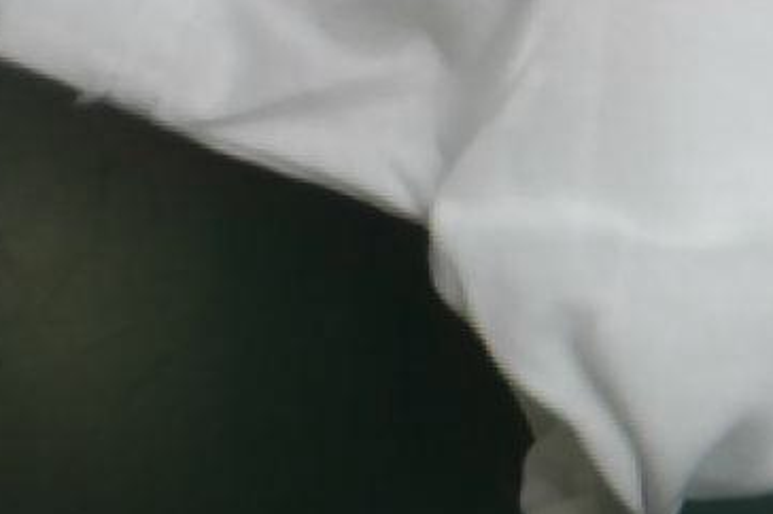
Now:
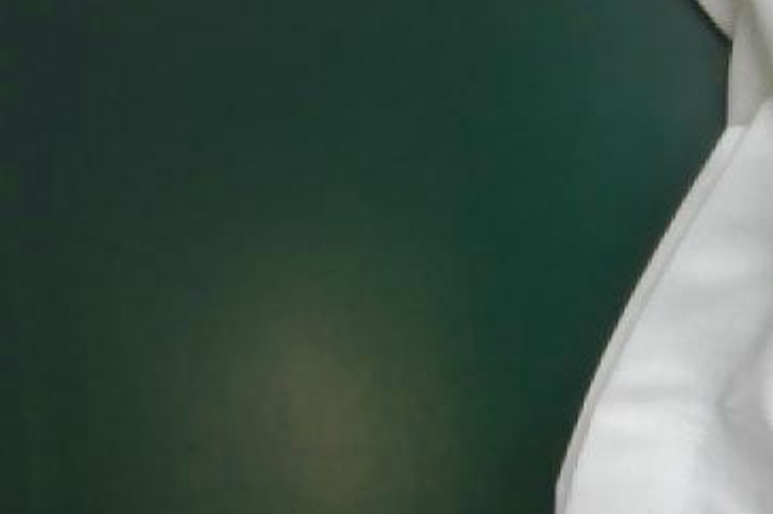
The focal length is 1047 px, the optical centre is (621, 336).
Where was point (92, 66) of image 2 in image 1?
out of view
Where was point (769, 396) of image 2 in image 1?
out of view
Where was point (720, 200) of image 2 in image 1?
out of view
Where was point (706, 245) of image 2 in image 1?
out of view
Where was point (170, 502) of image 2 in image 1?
out of view
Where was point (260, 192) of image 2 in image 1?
out of view
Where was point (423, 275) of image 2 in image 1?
out of view
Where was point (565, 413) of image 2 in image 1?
out of view
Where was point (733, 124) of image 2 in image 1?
out of view
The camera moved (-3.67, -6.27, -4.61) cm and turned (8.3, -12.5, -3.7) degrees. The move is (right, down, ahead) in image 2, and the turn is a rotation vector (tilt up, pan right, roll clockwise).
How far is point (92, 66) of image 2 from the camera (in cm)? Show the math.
Same point in image 1: out of view, so can't triangulate
Depth ≈ 21.6 cm
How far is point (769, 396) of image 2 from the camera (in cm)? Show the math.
Same point in image 1: out of view, so can't triangulate
Depth ≈ 20.0 cm
